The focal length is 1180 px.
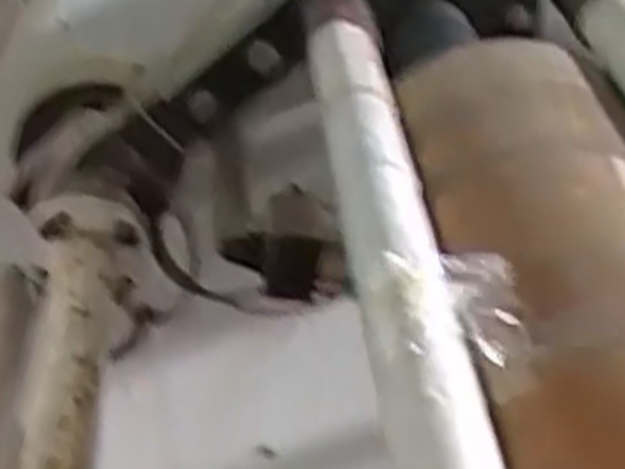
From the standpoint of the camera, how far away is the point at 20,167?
91.9 cm

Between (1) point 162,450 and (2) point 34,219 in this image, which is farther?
(1) point 162,450

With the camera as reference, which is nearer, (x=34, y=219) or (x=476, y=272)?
(x=476, y=272)

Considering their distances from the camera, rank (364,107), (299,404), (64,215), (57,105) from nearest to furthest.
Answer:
(364,107)
(64,215)
(57,105)
(299,404)

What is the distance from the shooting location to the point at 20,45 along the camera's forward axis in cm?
102.3

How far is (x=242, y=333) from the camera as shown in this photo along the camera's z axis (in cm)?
103.0

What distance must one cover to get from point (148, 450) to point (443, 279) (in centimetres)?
73.6

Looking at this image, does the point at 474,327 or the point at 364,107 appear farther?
the point at 364,107

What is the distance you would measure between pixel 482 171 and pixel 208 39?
1.133 ft

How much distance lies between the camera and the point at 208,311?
3.330 feet

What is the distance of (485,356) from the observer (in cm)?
49.2

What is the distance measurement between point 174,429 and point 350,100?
1.965 ft

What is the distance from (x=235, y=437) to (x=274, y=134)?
1.203ft

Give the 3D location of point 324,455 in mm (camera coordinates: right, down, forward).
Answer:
(10, 209, 1127)

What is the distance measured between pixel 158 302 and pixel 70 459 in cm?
37.7

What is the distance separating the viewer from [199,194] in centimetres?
92.7

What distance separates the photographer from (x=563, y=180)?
0.584 m

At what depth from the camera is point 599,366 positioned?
0.479 meters

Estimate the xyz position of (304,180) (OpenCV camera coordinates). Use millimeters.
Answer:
(-6, -41, 902)

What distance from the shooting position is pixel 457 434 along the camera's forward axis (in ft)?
1.472

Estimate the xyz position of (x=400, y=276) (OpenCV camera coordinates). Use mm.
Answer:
(38, 18, 519)

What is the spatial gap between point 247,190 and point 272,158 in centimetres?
3.9

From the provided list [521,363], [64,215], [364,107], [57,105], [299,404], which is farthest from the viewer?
[299,404]
